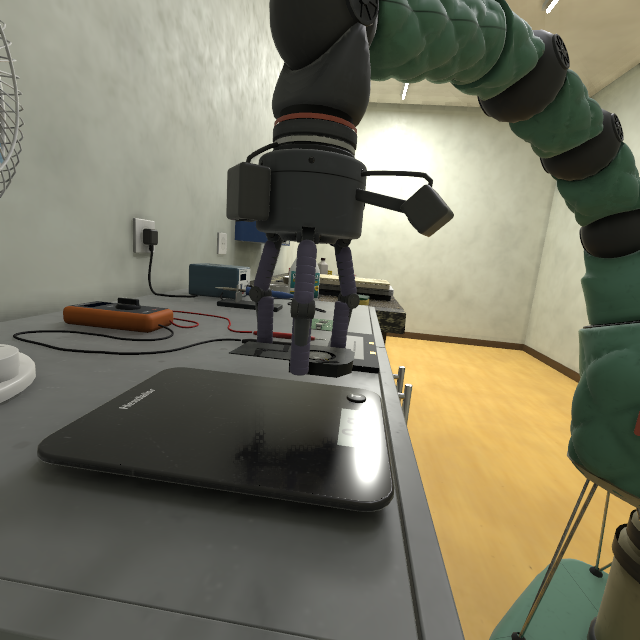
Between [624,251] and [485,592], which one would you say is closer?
[624,251]

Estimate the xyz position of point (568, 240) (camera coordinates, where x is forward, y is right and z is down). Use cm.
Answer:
(351.1, 245.2, -78.4)

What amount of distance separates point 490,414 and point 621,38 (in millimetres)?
2821

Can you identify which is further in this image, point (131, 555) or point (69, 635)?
point (131, 555)

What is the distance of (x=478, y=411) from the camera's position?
2.324 metres

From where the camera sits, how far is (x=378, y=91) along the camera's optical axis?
3.652 metres

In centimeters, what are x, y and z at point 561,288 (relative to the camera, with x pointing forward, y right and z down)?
(354.5, 240.6, -31.4)

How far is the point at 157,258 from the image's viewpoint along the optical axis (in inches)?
38.80

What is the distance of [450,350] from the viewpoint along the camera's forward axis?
12.803 feet

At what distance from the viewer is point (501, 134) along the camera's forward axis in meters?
3.831

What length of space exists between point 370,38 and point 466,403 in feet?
8.259

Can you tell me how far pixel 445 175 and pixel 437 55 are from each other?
13.495ft

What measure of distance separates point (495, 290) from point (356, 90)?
437.0cm

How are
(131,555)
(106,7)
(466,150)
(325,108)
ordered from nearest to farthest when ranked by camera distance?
(131,555)
(325,108)
(106,7)
(466,150)

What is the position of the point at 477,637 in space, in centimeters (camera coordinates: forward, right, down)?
(90.8, 40.2, 81.0)

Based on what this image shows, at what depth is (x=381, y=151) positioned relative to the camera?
3995mm

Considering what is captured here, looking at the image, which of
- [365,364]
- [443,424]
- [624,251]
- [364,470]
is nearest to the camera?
[364,470]

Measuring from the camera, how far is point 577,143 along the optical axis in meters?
0.513

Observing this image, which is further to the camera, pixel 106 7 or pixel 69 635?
pixel 106 7

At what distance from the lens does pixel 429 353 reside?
369.6cm

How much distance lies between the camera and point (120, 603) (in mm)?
145

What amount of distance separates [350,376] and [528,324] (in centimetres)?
440.2

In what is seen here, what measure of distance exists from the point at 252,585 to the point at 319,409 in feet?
0.492
